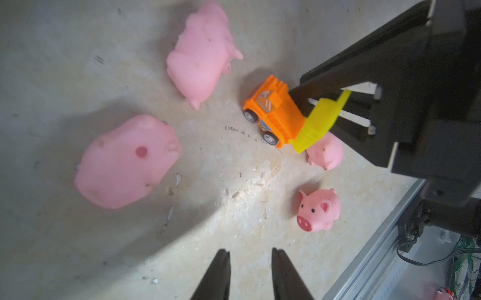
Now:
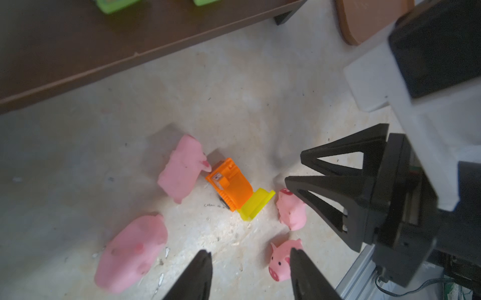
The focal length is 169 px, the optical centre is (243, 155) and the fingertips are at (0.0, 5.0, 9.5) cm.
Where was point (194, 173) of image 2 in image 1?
[220, 58]
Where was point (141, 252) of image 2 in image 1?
[144, 155]
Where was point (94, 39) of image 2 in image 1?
out of view
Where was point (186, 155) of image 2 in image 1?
[209, 20]
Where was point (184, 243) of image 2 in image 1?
[199, 172]
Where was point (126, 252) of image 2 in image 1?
[123, 152]
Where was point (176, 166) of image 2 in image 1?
[196, 36]
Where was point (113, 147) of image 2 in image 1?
[103, 13]
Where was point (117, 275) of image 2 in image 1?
[110, 181]
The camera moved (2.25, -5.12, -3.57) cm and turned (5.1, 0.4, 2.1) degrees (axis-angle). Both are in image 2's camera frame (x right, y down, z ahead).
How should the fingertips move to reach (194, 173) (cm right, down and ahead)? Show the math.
Same point in image 1: (220, 58)
Lens distortion: small
Without the rotation = (220, 58) rotated by (-5.1, -0.4, -2.1) degrees = (217, 78)
Parallax in y = 78 - 173 = -95 px
Pixels from centre = 78 - 155 = -77 px
Depth = (focal length * move down - pixels from centre * move ahead) / parallax = (169 * (-5.12) - (-77) * (-3.57)) / (-95) = (-865.28 - 274.89) / (-95) = -1140.17 / (-95) = 12.0 cm
Right of the camera = (x - centre x) * depth / focal length = (194 - 243) * 12.0 / 169 = -3.5 cm
Down from the camera = (y - centre y) * depth / focal length = (173 - 155) * 12.0 / 169 = 1.3 cm
Offset = (right, down, depth) - fingertips = (-3.5, 1.3, 12.0) - (0.0, 5.0, 9.5) = (-3.5, -3.7, 2.5) cm
Is that point where the fingertips would close? no
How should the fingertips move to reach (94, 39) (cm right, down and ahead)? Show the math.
Same point in image 1: out of view, so can't triangulate
Depth: about 8.7 cm
Right of the camera: about -7.7 cm
Down from the camera: about -5.6 cm
Offset = (right, down, depth) - fingertips = (-7.7, -5.6, 8.7) - (0.0, 5.0, 9.5) = (-7.7, -10.6, -0.8) cm
Is that point where the fingertips would close? no
